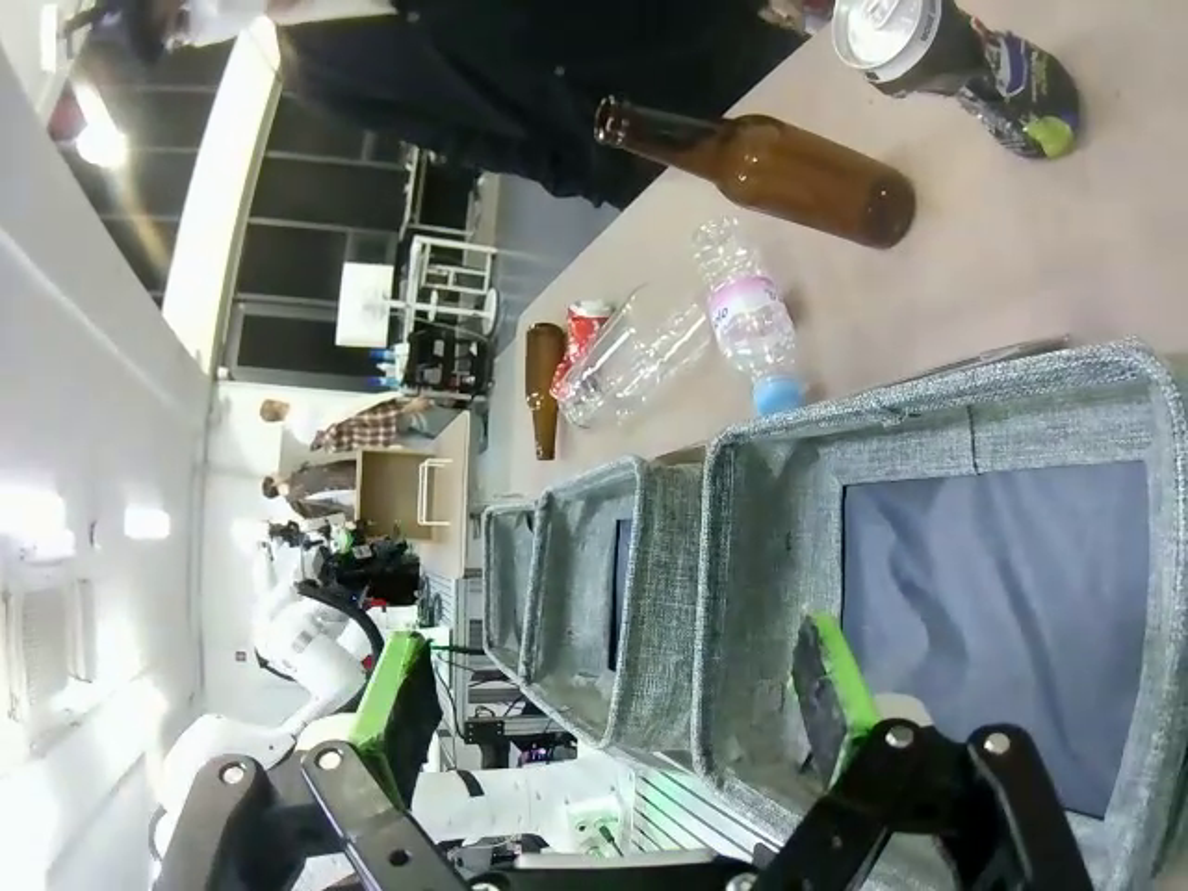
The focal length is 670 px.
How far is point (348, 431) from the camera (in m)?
4.831
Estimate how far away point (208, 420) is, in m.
5.002
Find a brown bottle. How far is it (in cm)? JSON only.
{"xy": [769, 166], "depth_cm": 32.5}
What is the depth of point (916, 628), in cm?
33.6
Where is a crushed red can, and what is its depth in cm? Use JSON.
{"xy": [587, 316], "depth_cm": 80.2}
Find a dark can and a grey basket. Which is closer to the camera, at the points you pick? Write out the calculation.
Dark can: at (910, 45), depth ~ 20.1 cm
Grey basket: at (633, 706), depth ~ 44.7 cm
Compare the depths: 20.1 < 44.7
Answer: dark can
